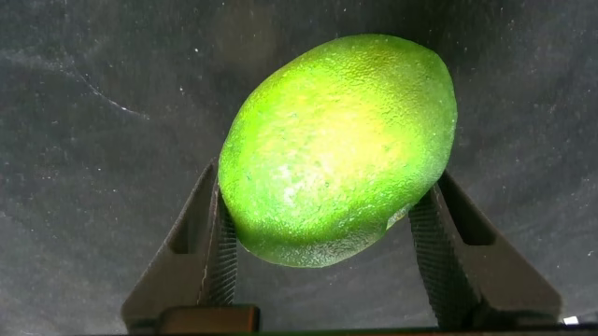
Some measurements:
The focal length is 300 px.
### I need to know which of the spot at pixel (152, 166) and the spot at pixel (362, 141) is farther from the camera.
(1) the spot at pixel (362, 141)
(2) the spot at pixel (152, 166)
2

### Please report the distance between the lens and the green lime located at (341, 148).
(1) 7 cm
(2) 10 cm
1

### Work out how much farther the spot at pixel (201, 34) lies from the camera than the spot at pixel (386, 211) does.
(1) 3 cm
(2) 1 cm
1

